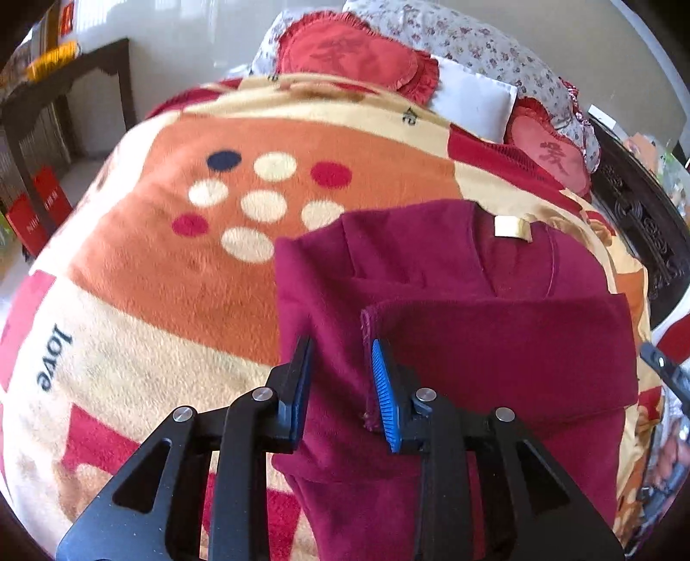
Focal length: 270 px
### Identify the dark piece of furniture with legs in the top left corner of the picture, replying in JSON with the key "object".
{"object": "table"}

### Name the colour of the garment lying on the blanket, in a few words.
Maroon

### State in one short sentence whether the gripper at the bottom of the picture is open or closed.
The gripper is open.

### Please give distance of the blanket seen at 173,267 from the white pillow seen at 469,103. Report lengths in cm.
74.8 centimetres.

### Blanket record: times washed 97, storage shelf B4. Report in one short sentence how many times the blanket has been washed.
The blanket has been washed 97 times.

### The surface at 275,58 is how far from the camera? Report lengths in cm.
57.1 centimetres.

### Determine whether the maroon garment seen at 496,336 is located at a distance greater than 10 centimetres from the camera. (Y/N)
Y.

